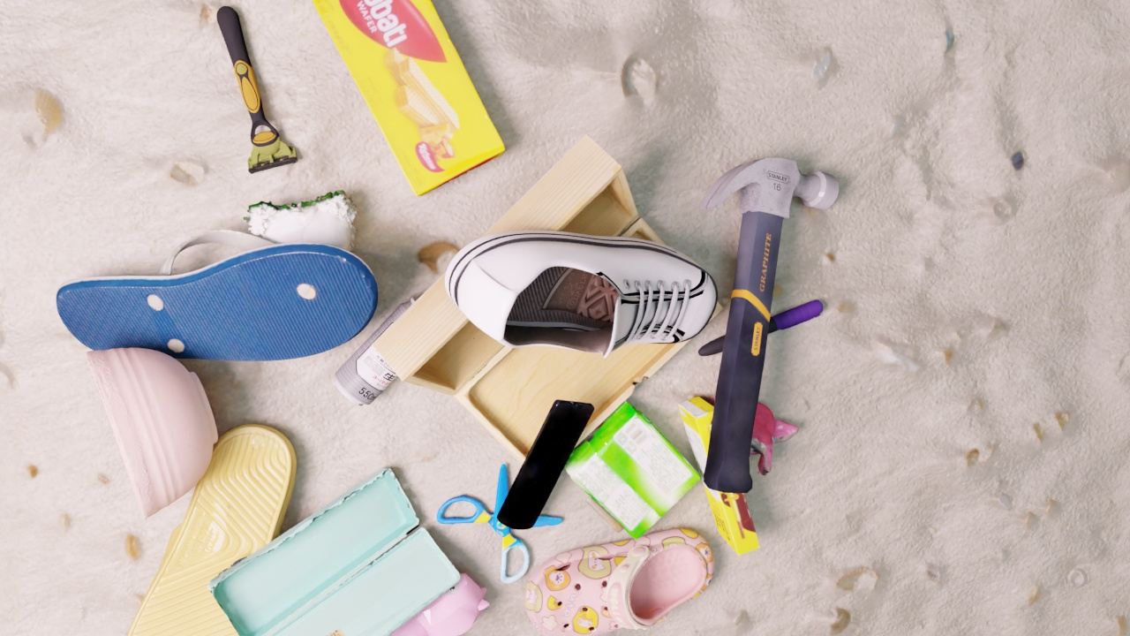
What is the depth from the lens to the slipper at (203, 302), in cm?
71.5
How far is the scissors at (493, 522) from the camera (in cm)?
80.8
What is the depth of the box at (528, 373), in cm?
74.5
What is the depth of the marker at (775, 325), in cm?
80.8
